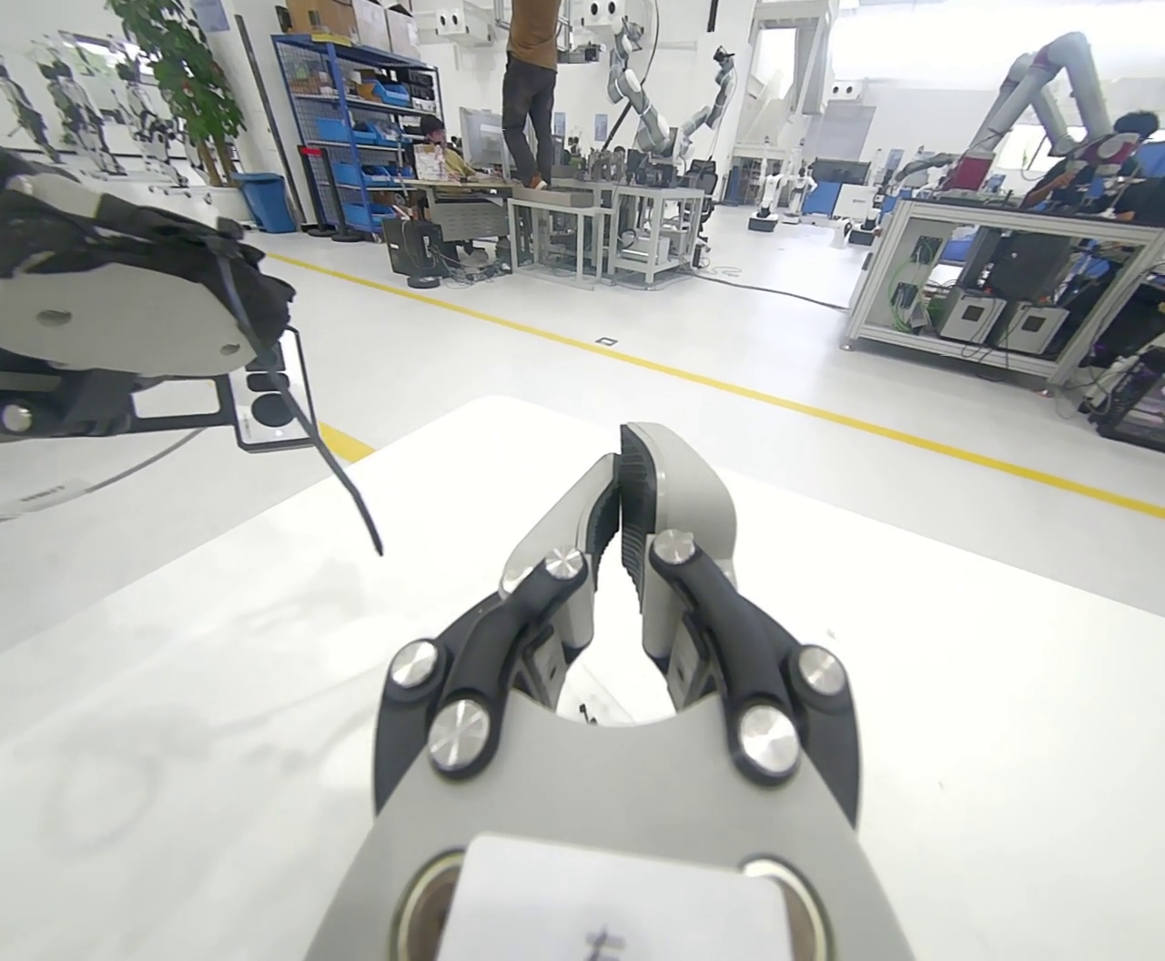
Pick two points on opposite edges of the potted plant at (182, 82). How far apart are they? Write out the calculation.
Real size ≈ 56.1 cm
Opposite edges: (162, 95), (217, 63)
Size in pixels = √((217 − 162)² + (95 − 63)²) = 64 px
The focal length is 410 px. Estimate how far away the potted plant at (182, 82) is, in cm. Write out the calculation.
Depth = focal length × real size ÷ size in pixels = 410 × 56.1 ÷ 64 = 359.4 cm
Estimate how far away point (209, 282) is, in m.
0.120
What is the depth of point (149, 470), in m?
1.359
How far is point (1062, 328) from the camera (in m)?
2.388
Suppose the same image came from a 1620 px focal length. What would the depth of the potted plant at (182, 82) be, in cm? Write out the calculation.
Depth = focal length × real size ÷ size in pixels = 1620 × 56.1 ÷ 64 = 1420.0 cm
